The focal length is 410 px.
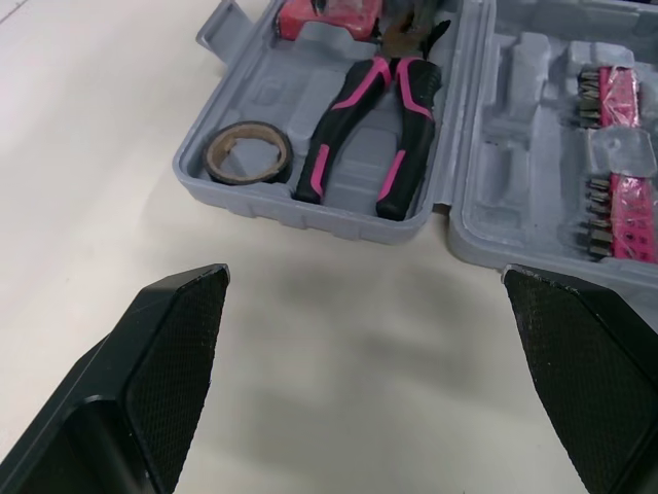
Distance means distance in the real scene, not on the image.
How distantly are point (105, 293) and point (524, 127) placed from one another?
21.6cm

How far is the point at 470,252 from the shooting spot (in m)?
0.167

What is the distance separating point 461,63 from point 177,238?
0.178 meters

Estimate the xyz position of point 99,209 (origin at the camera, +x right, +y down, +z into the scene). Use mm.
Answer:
(-109, -18, 191)

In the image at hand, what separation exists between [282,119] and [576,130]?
0.507 feet

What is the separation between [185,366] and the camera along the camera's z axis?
7.4cm

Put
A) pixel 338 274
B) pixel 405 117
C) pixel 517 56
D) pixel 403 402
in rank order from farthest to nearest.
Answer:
pixel 517 56
pixel 405 117
pixel 338 274
pixel 403 402

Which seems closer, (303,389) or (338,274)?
(303,389)

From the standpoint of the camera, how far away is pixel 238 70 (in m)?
0.224

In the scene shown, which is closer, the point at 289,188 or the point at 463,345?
the point at 463,345

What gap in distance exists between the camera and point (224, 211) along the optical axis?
18.9 cm

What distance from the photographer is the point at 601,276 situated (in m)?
0.156

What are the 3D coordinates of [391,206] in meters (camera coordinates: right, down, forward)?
(0.026, -0.017, 0.172)

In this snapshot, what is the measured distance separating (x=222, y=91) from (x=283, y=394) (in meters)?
0.157

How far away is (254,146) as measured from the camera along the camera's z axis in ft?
0.658

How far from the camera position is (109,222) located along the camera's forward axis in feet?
0.612

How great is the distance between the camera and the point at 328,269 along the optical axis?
0.575 feet

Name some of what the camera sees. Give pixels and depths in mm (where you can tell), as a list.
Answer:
- tape roll (247, 152): 198 mm
- pink tape measure (329, 13)
